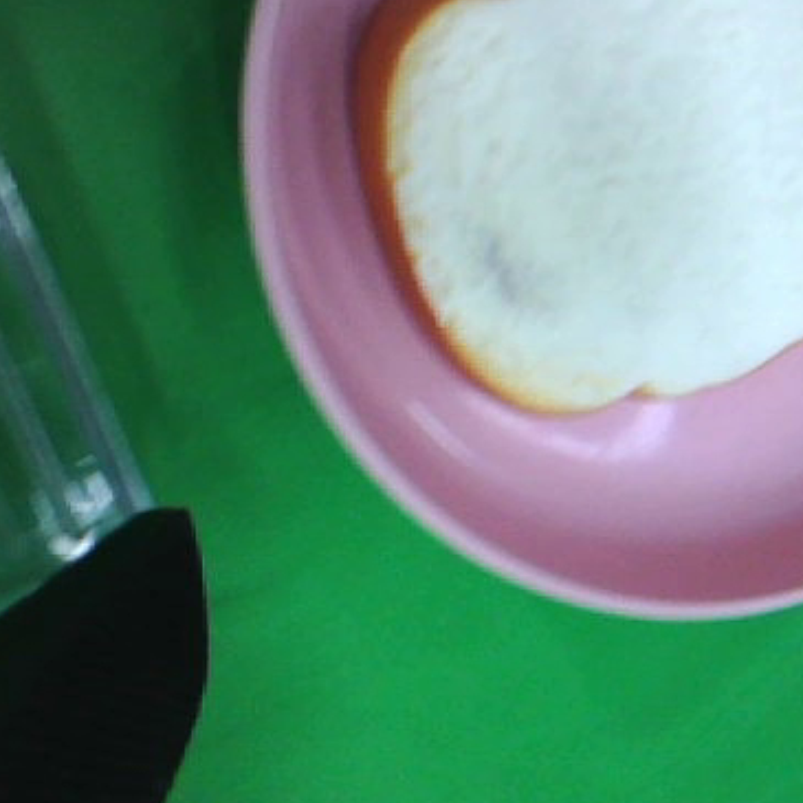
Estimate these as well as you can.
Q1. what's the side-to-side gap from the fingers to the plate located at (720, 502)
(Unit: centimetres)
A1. 4.6 centimetres right.

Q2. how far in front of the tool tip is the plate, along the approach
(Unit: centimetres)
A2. About 12.1 centimetres.

